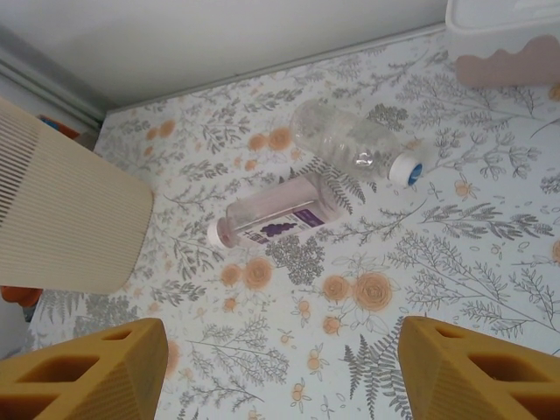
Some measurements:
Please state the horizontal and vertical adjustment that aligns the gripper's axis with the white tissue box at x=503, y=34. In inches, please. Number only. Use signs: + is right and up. 7.8, 3.0
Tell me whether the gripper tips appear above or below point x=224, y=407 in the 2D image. above
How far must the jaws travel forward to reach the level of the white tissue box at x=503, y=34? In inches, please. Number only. 10.8
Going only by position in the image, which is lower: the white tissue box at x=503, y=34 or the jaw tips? the jaw tips
